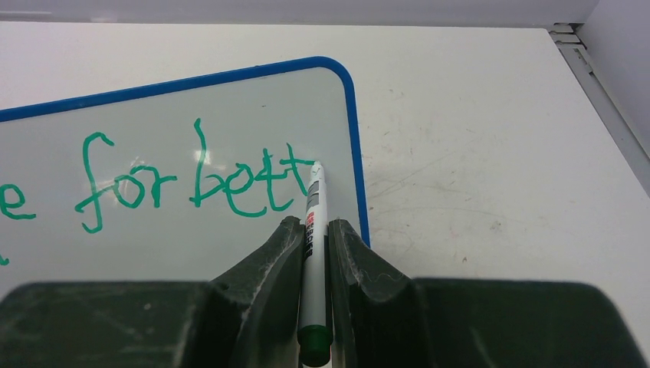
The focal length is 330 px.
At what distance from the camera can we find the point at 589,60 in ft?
1.665

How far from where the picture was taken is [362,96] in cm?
45.7

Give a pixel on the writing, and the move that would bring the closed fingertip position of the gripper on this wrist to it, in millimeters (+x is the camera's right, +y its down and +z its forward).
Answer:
[245, 184], offset (-44, -18, 51)

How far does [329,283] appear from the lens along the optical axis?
4.32 inches

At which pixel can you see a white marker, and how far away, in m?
(314, 238), 0.130 m

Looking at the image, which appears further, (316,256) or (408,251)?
(408,251)

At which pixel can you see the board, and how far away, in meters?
(168, 253), 0.211 meters

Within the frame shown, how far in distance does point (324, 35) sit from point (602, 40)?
432 mm

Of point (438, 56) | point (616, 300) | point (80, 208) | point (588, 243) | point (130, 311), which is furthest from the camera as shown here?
point (438, 56)

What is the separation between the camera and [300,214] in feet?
0.708

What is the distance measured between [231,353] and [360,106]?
425mm

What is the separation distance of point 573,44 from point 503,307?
676 mm

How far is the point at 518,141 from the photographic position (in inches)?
15.93

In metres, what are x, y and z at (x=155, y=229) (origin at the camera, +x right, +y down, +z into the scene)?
(-0.103, 0.028, 0.202)

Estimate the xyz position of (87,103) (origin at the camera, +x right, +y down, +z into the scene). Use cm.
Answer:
(-12.3, -4.2, 17.3)

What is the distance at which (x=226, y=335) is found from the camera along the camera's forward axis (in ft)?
0.130

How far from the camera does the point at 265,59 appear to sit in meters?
0.515

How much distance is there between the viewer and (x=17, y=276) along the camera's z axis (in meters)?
0.200

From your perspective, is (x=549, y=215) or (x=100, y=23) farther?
(x=100, y=23)

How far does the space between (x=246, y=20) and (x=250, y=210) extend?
1.606ft
